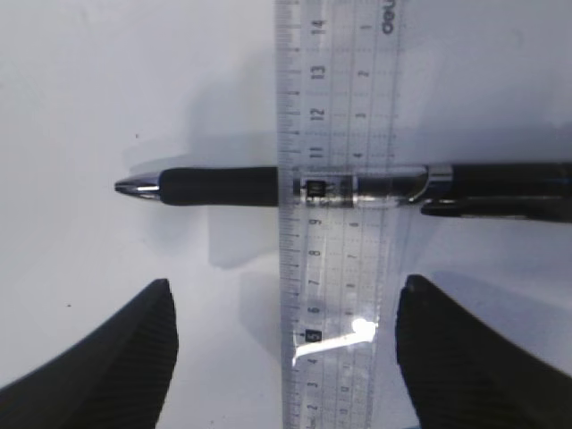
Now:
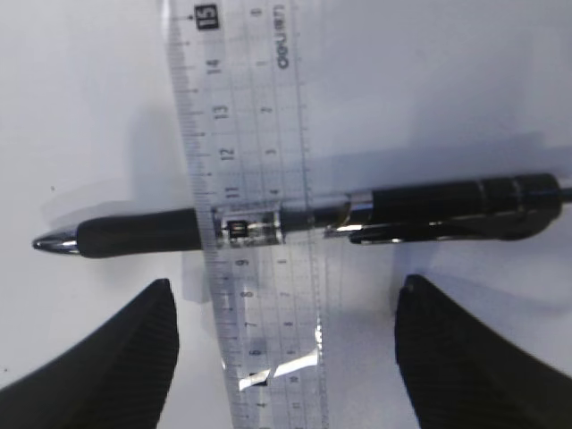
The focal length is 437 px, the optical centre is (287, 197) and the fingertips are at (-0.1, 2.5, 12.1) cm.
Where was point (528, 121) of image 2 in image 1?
out of view
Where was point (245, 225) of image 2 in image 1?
[323, 186]
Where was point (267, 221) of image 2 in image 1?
[346, 184]
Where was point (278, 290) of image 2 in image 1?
[346, 252]
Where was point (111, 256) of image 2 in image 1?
[190, 205]
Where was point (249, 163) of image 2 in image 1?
[338, 125]
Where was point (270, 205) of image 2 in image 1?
[351, 168]
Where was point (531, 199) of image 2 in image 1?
out of view
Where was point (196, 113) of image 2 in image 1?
[293, 71]
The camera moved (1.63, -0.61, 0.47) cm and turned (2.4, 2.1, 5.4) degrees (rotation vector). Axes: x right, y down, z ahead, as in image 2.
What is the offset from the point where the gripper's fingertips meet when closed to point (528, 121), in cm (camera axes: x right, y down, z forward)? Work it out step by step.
In image 1: out of view, so can't triangulate
Depth by eye ≈ 10.6 cm
Right of the camera = (x - centre x) · depth / focal length = (528 - 287) · 10.6 / 437 = 5.8 cm
Down from the camera = (y - centre y) · depth / focal length = (121 - 197) · 10.6 / 437 = -1.8 cm
Offset = (right, down, depth) - fingertips = (5.8, -1.8, 10.6) - (-0.1, 2.5, 12.1) = (5.9, -4.3, -1.5) cm
If I closed now, would that point be between the fingertips? no
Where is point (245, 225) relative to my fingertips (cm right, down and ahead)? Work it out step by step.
In image 1: (323, 186)
Lens distortion: small
Without the rotation = (323, 186) rotated by (-2.4, -2.1, -5.4) degrees = (307, 202)
Parallax in x = 307 - 245 = 62 px
Pixels from centre = 307 - 287 = 20 px
Depth = (focal length · move right - pixels from centre · move ahead) / parallax = (437 · 1.63 - 20 · 0.47) / 62 = (712.31 - 9.4) / 62 = 702.91 / 62 = 11.3 cm
Right of the camera = (x - centre x) · depth / focal length = (245 - 287) · 11.3 / 437 = -1.1 cm
Down from the camera = (y - centre y) · depth / focal length = (225 - 197) · 11.3 / 437 = 0.7 cm
Offset = (right, down, depth) - fingertips = (-1.1, 0.7, 11.3) - (-0.1, 2.5, 12.1) = (-1.0, -1.8, -0.8) cm
If I closed now, would that point be between the fingertips? no
